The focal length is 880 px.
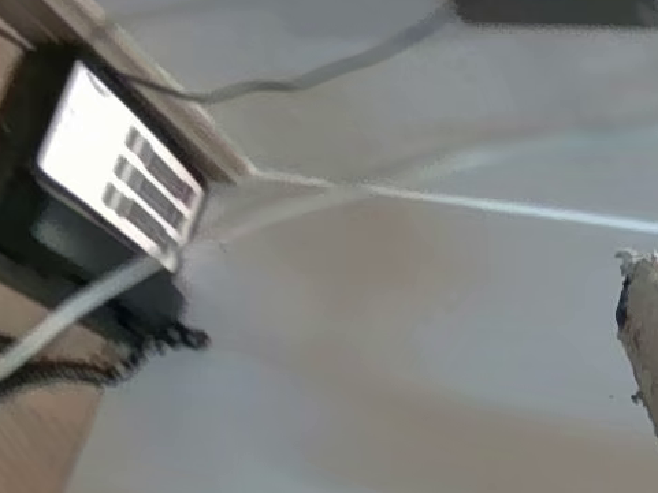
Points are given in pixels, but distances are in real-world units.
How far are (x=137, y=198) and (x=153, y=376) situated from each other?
0.154 metres

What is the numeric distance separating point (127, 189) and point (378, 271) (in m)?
0.197

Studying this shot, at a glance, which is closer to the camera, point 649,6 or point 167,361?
point 649,6

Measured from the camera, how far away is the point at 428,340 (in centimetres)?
63.8

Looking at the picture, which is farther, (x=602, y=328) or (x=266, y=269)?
(x=266, y=269)

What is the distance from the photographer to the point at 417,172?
650 millimetres

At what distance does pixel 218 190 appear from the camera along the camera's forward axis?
771 millimetres

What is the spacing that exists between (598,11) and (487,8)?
49mm

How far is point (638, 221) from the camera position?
0.612 meters

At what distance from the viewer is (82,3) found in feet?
1.774

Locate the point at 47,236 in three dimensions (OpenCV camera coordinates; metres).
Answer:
(-0.180, -0.006, 0.550)

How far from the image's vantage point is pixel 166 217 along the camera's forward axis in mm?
709

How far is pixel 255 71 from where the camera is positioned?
1.854 ft

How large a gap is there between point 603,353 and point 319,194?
0.254m

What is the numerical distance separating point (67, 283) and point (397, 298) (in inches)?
9.40

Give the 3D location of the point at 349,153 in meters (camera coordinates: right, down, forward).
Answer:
(0.012, -0.065, 0.654)

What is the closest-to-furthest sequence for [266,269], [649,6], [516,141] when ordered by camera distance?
[649,6] → [516,141] → [266,269]

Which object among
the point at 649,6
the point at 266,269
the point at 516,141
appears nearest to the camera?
the point at 649,6

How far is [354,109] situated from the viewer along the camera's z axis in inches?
22.92

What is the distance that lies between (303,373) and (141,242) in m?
0.162

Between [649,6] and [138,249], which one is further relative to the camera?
[138,249]

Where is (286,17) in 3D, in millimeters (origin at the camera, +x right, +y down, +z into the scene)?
(-25, -122, 491)

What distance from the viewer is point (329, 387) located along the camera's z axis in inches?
25.64
